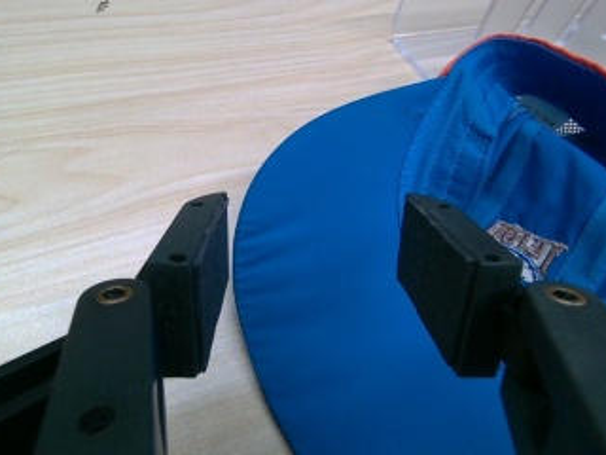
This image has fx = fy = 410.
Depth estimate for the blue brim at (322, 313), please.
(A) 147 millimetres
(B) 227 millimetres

(A)

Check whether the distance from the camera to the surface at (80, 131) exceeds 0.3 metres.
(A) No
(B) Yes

(A)

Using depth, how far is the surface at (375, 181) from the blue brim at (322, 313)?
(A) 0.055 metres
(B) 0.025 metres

(A)

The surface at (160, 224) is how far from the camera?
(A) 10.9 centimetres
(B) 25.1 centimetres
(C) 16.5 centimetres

(C)

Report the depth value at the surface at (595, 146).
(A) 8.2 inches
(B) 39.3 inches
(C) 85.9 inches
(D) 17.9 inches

(A)

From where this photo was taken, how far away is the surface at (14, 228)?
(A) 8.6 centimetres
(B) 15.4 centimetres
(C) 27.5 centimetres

(B)

